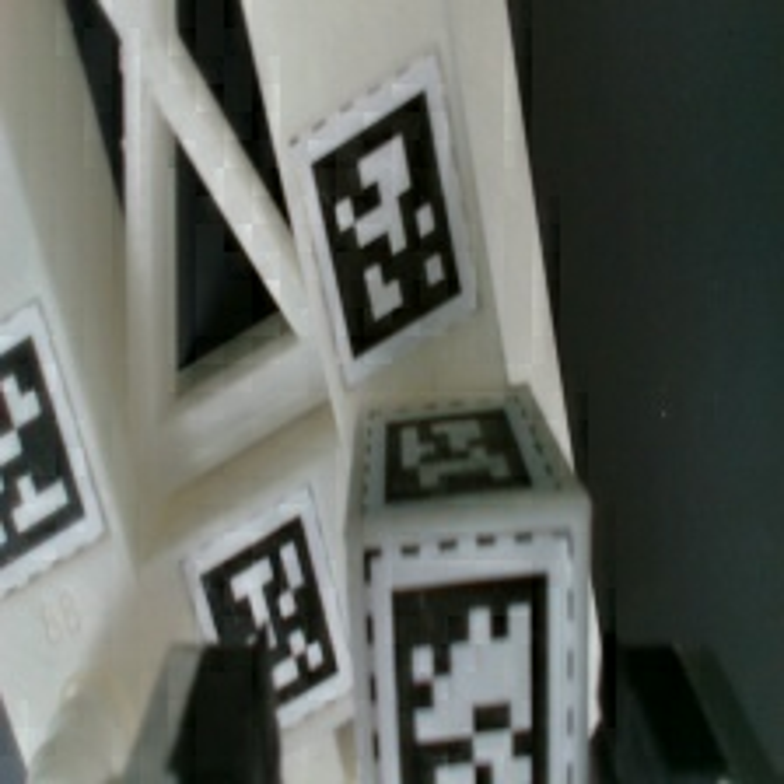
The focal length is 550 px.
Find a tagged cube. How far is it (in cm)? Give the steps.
Pixel: (467, 533)
Endpoints: (351, 586), (586, 586)
Apparent size = 586 − 351 = 235 px
Real size ≈ 3.0 cm
Depth = focal length × real size / apparent size = 550 × 3.0 / 235 = 7.0 cm
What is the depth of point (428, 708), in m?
0.07
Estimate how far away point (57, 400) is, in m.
0.09
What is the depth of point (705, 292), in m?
0.19
